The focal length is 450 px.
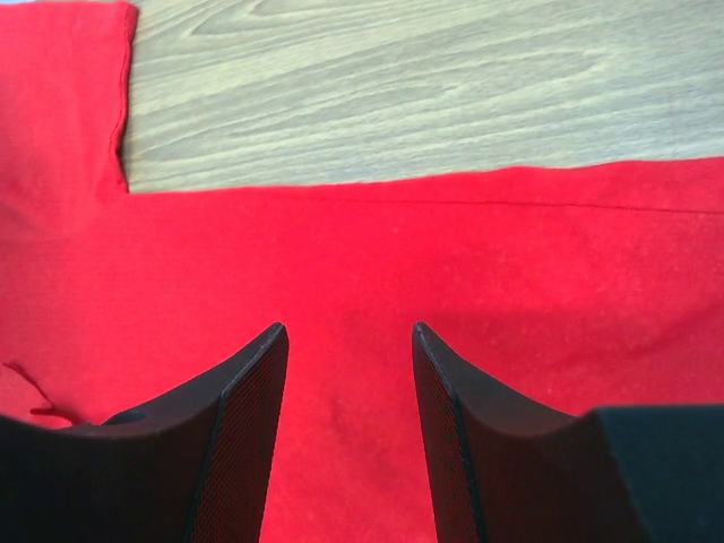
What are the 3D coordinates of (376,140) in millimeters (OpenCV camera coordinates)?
(6, -71, 237)

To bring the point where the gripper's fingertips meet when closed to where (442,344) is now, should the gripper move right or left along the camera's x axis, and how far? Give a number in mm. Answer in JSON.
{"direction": "right", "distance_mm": 28}

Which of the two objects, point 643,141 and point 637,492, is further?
point 643,141

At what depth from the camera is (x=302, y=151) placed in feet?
0.830

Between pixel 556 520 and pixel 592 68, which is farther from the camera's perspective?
pixel 592 68

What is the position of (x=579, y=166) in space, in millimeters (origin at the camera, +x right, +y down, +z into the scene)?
(98, -49, 202)

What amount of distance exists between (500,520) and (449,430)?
0.078 ft

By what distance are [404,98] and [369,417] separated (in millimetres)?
168

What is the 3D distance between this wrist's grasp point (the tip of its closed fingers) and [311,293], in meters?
0.101

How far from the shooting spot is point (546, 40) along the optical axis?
209 millimetres

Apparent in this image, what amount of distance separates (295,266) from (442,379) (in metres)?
0.167

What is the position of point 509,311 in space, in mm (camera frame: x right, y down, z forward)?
(68, 18, 210)

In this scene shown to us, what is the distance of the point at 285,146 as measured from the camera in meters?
0.257

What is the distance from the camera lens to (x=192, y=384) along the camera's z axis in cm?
9.6

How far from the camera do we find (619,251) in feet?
0.637

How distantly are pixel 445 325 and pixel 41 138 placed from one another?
1.085ft

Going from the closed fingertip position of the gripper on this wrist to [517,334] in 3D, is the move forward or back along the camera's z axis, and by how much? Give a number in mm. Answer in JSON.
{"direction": "forward", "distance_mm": 59}

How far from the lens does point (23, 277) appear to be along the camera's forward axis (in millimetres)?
329

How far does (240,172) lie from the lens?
0.267 m

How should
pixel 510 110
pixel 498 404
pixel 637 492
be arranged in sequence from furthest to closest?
pixel 510 110, pixel 498 404, pixel 637 492

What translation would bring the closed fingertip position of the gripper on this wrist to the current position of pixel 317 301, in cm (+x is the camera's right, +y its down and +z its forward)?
(-2.0, -0.4, 9.6)

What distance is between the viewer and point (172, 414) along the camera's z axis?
0.076m

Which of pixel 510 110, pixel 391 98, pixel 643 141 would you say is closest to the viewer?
pixel 643 141

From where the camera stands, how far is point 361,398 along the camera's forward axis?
234 millimetres

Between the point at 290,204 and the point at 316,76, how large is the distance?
0.074 m

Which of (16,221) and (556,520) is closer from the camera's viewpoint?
(556,520)

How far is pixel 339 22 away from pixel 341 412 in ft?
0.708
